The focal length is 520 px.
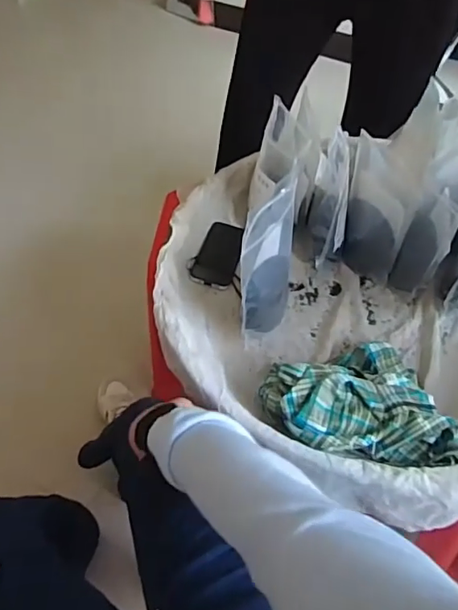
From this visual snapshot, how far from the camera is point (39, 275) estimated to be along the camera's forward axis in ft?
5.210

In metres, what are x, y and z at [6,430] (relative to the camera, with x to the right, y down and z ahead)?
(-0.633, 0.357, 1.479)

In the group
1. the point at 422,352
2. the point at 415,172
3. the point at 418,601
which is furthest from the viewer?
the point at 422,352

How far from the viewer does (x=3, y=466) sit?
145.4cm

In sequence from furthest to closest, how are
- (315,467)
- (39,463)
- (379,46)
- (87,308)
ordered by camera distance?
(87,308), (39,463), (379,46), (315,467)

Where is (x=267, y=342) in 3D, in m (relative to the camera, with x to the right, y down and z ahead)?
(0.064, 0.062, 0.864)

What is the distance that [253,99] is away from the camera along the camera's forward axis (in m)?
1.279

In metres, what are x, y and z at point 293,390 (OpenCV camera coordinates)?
(0.086, 0.115, 0.698)

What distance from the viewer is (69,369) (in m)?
1.633

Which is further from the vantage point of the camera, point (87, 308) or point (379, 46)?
point (87, 308)

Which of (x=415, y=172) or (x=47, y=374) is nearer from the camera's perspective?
(x=415, y=172)

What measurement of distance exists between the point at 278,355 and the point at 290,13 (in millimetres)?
769

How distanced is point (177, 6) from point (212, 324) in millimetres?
2236

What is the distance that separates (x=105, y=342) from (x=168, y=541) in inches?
46.20

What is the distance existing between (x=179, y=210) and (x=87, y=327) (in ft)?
2.788

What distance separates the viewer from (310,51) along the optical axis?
3.810 feet

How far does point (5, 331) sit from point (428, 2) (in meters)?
1.356

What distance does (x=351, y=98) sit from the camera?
4.108ft

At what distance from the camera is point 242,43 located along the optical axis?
1.194m

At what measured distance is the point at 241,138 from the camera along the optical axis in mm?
1348

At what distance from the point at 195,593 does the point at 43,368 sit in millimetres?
1198

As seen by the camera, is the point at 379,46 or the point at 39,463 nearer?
the point at 379,46

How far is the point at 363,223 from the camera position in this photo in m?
0.885
